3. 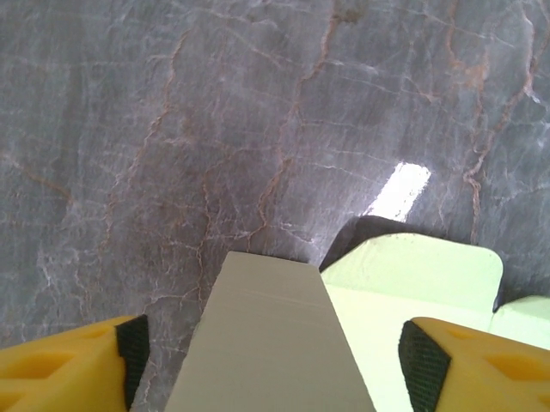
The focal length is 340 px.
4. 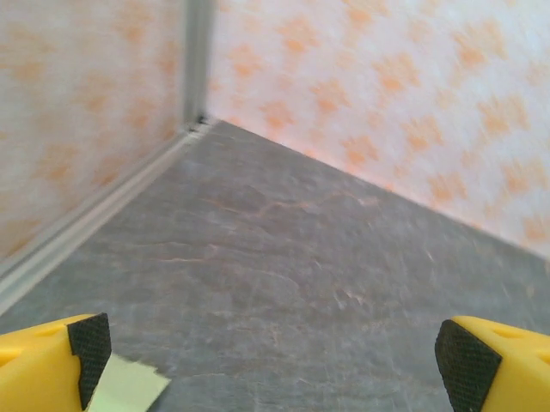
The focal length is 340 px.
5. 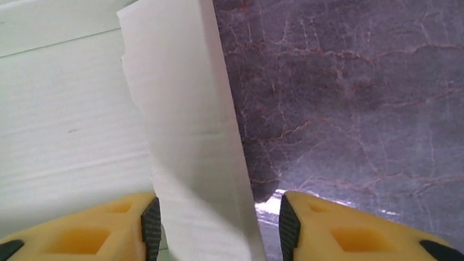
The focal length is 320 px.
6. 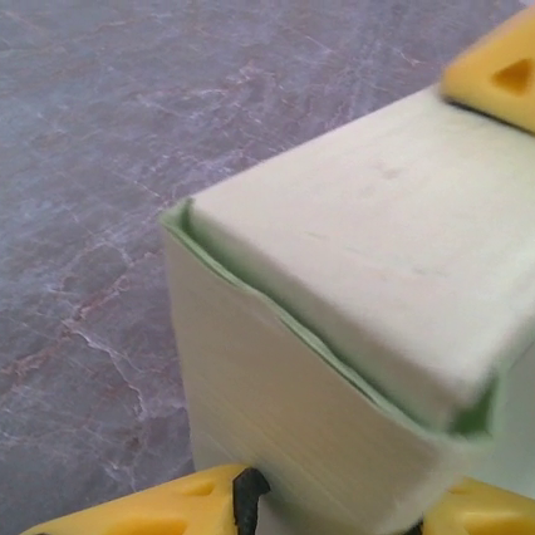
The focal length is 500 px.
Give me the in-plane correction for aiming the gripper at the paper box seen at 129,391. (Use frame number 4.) 11.6 centimetres left and 17.8 centimetres down in the tool frame.
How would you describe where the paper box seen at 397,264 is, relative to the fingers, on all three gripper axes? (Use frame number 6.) Go 0.8 centimetres right, 5.3 centimetres up and 2.1 centimetres back.
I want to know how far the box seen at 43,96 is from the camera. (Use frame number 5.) Somewhere near 15.2 centimetres.
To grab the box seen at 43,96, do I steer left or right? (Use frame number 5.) Left, no doubt.
